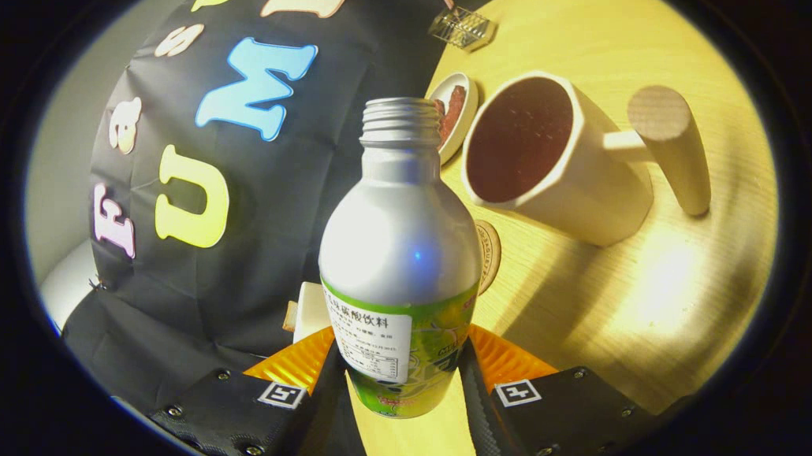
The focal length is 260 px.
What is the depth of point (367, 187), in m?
0.09
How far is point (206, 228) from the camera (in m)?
0.58
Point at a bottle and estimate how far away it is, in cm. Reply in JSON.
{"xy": [400, 261], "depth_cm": 7.5}
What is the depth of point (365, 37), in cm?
53.0
